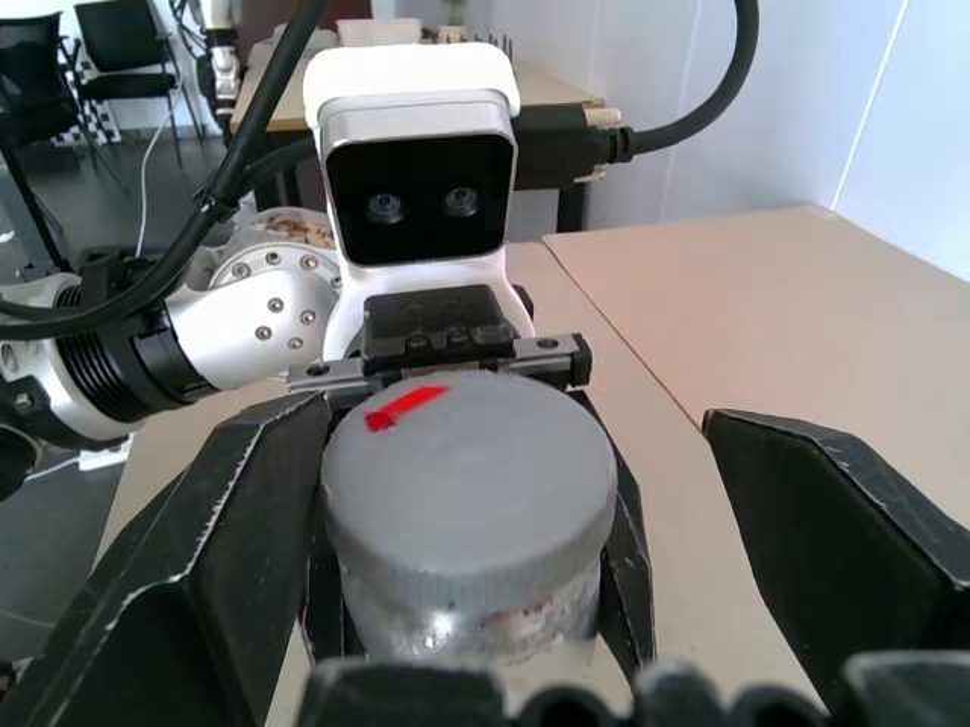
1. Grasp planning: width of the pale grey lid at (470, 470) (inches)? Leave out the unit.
1.7
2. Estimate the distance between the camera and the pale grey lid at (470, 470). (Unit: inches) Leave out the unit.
3.6
